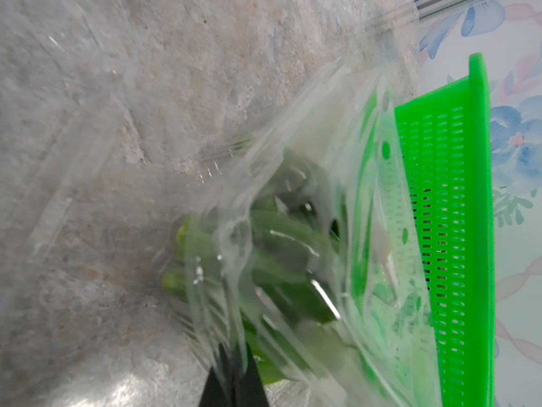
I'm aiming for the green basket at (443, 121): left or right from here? right
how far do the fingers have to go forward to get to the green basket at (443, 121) approx. 20.4 centimetres
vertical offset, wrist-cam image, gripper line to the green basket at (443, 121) 2.9 centimetres up
